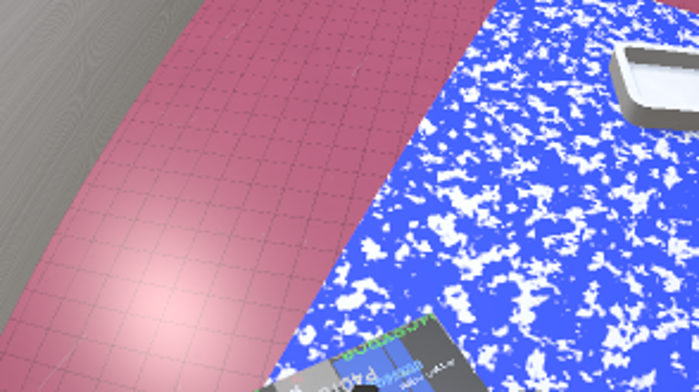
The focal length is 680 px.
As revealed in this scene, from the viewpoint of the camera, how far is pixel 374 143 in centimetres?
37.9

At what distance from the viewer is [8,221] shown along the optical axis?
1.915 ft

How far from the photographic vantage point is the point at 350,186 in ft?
1.17

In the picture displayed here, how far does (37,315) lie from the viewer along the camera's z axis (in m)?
0.31

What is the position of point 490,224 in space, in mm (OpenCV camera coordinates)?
(70, 14, 334)

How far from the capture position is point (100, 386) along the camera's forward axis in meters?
0.28

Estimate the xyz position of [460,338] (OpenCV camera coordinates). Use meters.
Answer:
(0.047, 0.062, 0.291)

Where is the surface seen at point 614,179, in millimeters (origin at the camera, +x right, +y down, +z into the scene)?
(144, -9, 353)

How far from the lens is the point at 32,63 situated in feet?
1.92

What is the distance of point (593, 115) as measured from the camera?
39.0cm

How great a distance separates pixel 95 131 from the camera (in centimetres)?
72.4

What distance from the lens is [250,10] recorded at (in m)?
0.48
